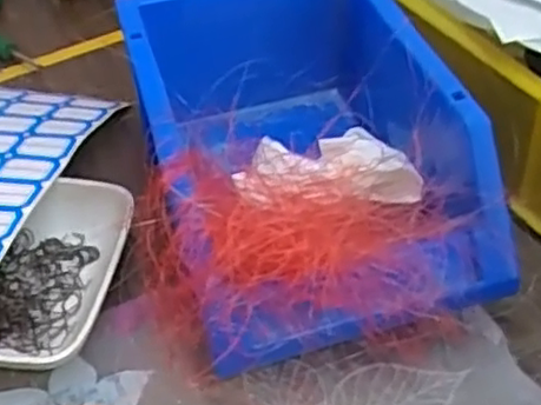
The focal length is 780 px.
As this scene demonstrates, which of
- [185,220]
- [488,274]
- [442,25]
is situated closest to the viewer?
[185,220]

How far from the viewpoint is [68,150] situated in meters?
0.377

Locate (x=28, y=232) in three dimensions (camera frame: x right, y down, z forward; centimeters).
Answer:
(-11.3, 1.4, 36.2)

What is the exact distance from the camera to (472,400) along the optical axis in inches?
11.86

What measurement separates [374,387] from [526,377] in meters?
0.058

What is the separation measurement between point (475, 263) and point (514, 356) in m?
0.045

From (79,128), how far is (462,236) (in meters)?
0.200

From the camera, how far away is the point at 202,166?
284 millimetres

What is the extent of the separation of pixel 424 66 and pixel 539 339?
0.389 ft

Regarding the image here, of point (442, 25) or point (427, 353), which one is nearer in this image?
point (427, 353)

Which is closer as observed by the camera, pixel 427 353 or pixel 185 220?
pixel 185 220

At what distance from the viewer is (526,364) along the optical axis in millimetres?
310

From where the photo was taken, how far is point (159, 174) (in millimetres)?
278

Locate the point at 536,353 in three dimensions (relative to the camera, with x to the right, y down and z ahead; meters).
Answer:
(0.105, 0.060, 0.313)

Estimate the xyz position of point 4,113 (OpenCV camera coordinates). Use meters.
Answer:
(-0.144, -0.048, 0.414)

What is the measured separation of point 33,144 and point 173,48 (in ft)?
0.277

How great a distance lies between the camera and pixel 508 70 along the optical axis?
32.9cm

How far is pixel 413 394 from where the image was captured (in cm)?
30.3

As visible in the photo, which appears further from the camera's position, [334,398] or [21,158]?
[21,158]

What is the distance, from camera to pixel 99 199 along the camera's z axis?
361 millimetres

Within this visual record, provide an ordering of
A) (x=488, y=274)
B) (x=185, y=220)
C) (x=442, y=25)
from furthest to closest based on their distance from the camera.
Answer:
(x=442, y=25) → (x=488, y=274) → (x=185, y=220)

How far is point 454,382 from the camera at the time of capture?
0.307 m

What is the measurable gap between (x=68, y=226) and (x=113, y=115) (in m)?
0.084
